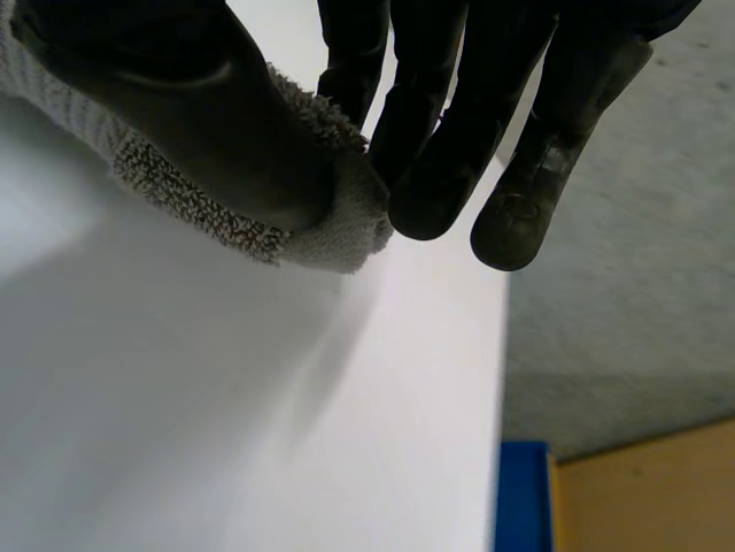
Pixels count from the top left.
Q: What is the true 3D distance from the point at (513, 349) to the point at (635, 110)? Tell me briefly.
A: approx 44 cm
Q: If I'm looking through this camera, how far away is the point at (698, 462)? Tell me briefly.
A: Around 72 cm.
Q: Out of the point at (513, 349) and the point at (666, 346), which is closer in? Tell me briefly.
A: The point at (666, 346), by the look of it.
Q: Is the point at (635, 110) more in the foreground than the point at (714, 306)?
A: yes
